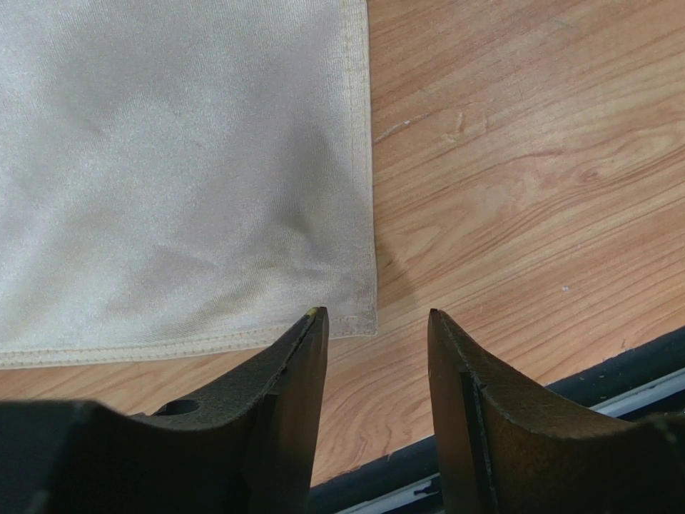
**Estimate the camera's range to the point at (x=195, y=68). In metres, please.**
It's about 0.140 m away.

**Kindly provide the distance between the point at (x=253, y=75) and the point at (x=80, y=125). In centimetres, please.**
About 5.6 cm, straight-line.

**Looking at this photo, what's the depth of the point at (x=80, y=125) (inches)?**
I'd estimate 5.8 in.

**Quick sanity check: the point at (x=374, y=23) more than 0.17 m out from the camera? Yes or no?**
no

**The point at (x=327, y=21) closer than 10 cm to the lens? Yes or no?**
no

